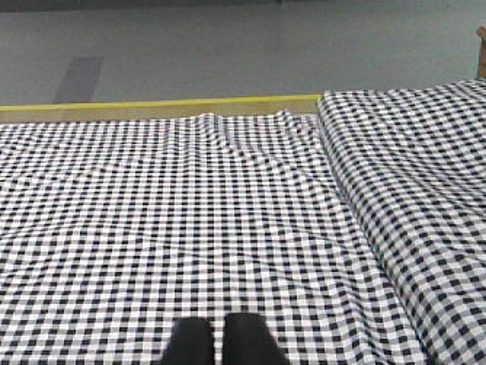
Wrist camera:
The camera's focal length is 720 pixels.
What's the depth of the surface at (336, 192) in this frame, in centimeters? Roughly 116.2 centimeters.
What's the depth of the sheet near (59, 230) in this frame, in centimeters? Roughly 107.4 centimeters.
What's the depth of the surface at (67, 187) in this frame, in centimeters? Roughly 120.8 centimeters.
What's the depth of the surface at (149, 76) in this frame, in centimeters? Roughly 339.4 centimeters.
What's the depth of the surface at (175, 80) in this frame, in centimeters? Roughly 334.0 centimeters.
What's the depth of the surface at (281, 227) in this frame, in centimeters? Roughly 107.2 centimeters.
